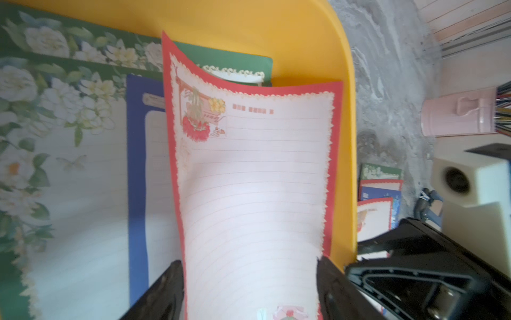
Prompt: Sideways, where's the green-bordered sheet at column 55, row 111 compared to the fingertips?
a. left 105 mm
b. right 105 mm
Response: a.

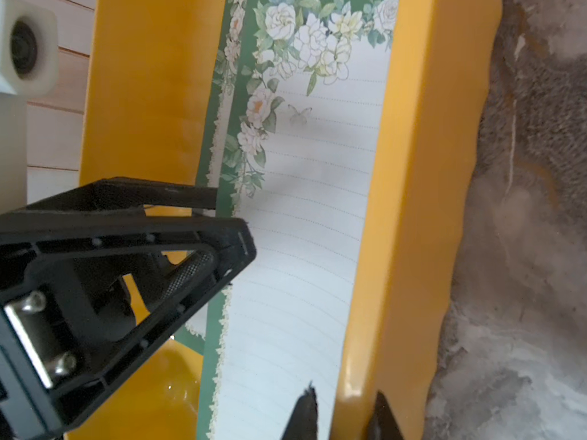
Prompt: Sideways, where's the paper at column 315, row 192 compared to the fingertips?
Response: Left 15 mm

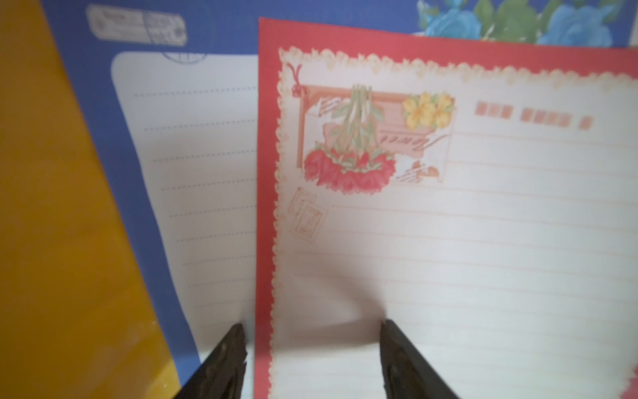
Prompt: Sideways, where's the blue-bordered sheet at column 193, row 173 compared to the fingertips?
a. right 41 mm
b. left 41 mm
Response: b.

